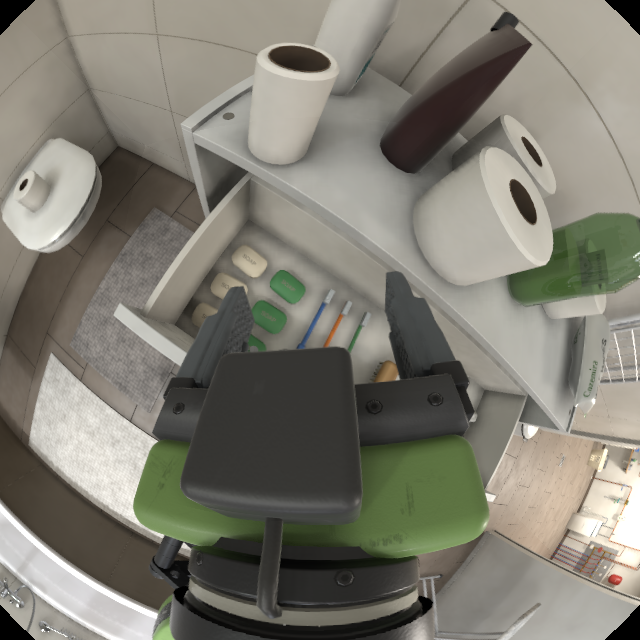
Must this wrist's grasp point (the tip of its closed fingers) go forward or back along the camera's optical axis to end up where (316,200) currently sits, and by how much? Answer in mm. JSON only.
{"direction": "forward", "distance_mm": 46}

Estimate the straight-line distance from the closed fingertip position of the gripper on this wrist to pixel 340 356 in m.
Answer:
0.106

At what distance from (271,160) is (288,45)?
0.333 feet

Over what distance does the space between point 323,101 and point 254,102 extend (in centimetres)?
4.9

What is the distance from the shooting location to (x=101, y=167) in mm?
816

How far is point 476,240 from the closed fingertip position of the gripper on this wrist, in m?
0.131

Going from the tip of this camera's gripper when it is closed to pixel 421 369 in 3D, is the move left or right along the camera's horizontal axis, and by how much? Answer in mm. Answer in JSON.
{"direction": "right", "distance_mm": 40}

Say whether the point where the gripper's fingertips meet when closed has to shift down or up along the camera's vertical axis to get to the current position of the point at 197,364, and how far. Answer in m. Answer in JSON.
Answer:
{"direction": "down", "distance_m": 0.033}

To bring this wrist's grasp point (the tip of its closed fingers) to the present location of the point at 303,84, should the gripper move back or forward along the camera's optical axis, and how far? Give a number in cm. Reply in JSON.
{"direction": "back", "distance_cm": 4.8}

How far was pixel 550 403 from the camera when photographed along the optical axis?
291mm

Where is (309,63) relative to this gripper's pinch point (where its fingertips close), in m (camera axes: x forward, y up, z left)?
(-0.036, 0.172, 0.005)

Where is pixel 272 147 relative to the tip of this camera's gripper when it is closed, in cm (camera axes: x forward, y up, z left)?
(1.4, 12.3, 3.5)

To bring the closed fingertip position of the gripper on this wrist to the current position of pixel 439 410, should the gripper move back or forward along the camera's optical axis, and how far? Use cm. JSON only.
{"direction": "back", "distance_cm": 9.5}

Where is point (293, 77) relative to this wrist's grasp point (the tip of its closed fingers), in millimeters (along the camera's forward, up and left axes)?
(-54, 129, 13)

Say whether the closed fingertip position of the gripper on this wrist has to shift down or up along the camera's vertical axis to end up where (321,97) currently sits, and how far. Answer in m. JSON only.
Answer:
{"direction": "up", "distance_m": 0.135}

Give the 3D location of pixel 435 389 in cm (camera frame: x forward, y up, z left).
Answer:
(6.8, -2.0, -3.3)

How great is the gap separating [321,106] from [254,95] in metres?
0.048

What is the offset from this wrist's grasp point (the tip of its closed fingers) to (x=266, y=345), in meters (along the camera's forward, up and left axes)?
(0.267, -0.057, 0.087)

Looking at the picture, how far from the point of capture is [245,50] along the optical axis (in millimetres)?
296

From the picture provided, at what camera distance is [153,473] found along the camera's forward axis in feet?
0.172
